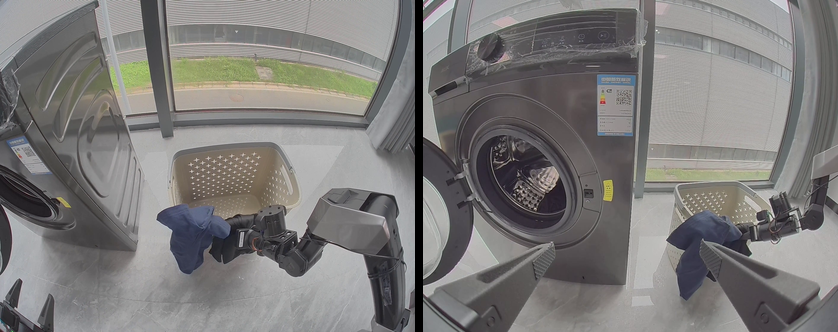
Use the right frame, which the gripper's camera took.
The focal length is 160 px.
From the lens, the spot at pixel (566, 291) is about 479 mm away.
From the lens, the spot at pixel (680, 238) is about 457 mm away.
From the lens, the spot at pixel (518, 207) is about 439 mm away.
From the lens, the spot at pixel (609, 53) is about 219 mm away.
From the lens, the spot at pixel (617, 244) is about 409 mm away.
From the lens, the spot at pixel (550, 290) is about 470 mm away.
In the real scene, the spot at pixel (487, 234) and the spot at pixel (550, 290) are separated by 328 mm, point to point.
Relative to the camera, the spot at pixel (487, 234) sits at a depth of 412 mm.
